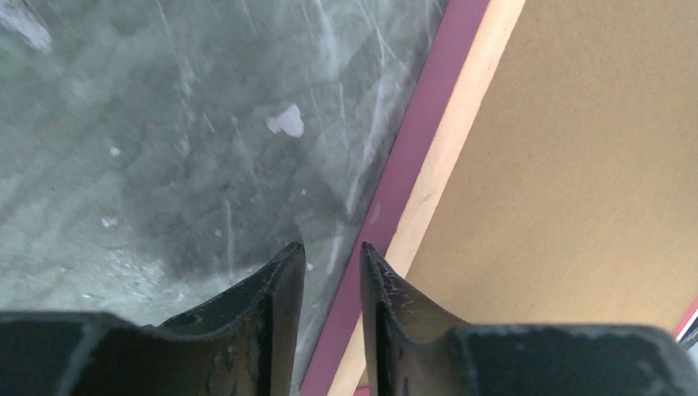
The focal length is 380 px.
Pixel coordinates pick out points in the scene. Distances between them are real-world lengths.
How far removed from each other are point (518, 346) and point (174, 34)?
0.110m

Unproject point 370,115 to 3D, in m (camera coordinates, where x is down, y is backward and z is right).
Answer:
(-0.030, -0.142, 0.008)

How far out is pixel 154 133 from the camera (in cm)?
11.1

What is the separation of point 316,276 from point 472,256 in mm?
86

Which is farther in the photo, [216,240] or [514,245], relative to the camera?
[514,245]

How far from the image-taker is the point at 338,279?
6.67 inches

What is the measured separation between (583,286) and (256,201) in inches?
9.59

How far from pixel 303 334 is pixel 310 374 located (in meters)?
0.023

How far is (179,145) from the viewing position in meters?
0.116

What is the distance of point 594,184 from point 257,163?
0.194m

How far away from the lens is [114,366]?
33 millimetres

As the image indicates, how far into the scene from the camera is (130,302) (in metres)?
0.129

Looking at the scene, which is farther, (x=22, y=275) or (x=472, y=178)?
(x=472, y=178)

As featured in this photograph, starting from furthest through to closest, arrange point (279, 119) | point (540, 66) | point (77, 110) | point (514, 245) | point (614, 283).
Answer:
point (614, 283) > point (514, 245) > point (540, 66) > point (279, 119) > point (77, 110)

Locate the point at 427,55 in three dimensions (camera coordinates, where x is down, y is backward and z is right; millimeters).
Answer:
(-53, -142, 29)

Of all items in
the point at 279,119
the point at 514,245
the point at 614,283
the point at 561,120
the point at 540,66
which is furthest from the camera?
the point at 614,283

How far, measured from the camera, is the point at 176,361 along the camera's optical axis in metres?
0.044

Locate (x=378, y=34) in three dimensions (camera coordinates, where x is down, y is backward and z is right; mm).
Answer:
(-55, -130, 10)

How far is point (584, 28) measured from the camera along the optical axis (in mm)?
167

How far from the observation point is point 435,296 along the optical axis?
198 millimetres

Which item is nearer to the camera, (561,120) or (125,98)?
(125,98)

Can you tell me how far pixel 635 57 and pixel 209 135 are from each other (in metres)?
0.205

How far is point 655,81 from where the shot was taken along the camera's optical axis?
0.204 meters
